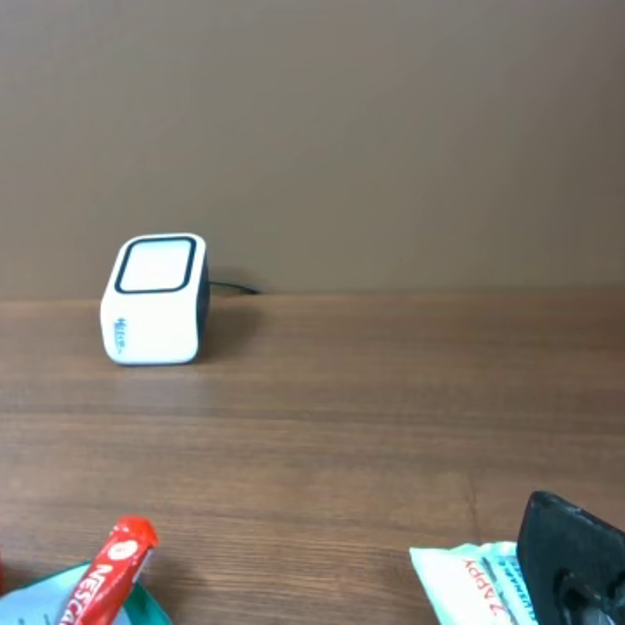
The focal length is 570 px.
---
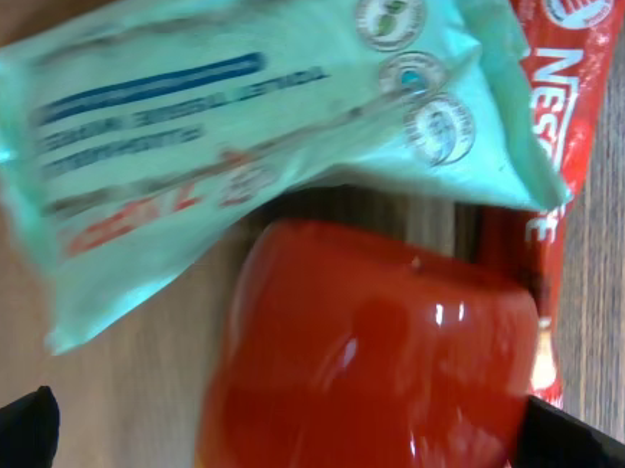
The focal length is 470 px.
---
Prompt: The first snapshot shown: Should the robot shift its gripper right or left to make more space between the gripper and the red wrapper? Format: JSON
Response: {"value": "right"}

